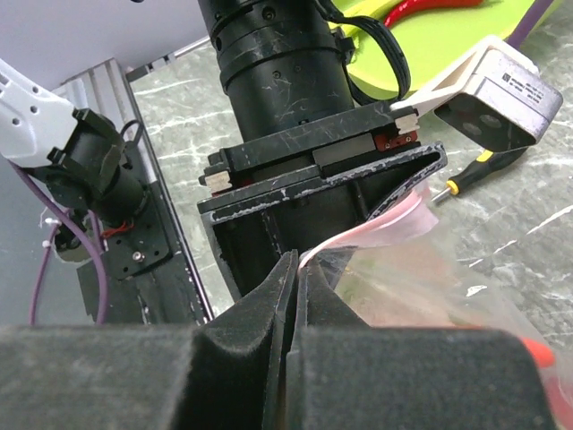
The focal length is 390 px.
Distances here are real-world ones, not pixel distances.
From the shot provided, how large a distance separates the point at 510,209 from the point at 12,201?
64.5 centimetres

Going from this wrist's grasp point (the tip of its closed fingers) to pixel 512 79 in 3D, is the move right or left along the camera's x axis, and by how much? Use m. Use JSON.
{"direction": "right", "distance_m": 0.094}

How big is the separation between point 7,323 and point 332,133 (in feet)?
1.632

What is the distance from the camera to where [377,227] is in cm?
15.7

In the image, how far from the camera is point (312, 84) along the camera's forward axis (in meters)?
0.169

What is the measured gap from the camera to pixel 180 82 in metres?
0.606

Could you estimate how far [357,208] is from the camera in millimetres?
162

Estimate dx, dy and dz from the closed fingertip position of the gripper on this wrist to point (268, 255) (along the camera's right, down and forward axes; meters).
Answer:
(-0.013, -0.001, 0.017)

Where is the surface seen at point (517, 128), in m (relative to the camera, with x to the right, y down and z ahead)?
(0.103, -0.039, 0.165)

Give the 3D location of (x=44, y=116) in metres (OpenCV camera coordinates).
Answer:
(-0.216, -0.088, 0.361)

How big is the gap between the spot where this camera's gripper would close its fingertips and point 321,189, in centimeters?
2.9

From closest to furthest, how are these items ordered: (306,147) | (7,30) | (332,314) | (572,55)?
(332,314), (306,147), (572,55), (7,30)

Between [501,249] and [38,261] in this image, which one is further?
[38,261]

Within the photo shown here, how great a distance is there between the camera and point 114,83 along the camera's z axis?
63.5 centimetres

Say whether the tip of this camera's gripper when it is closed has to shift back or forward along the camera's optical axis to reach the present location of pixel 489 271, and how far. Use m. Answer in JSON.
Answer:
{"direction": "forward", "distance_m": 0.228}

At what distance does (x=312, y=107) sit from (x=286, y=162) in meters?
0.027

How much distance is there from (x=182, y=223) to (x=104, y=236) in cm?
9.6

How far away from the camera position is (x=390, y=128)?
164mm

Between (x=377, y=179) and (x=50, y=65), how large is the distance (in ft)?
2.187

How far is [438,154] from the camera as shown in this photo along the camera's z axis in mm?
150

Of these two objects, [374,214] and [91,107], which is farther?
[91,107]

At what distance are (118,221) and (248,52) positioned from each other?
0.371 m

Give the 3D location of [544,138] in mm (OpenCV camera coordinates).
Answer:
(300, -89, 427)

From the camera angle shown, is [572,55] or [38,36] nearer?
[572,55]

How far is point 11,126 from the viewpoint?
346 mm

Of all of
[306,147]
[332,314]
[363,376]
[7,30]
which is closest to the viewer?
[363,376]

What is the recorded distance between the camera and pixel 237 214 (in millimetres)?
150
